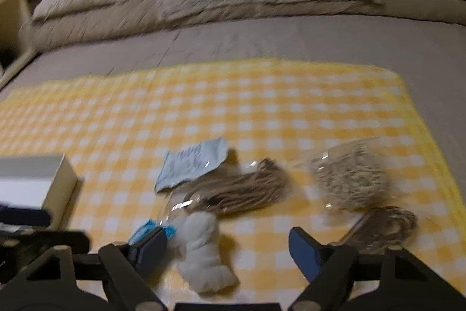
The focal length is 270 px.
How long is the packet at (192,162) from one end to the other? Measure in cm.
9 cm
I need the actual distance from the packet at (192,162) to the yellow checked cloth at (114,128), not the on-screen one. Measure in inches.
8 in
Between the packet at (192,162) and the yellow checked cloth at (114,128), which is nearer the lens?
the packet
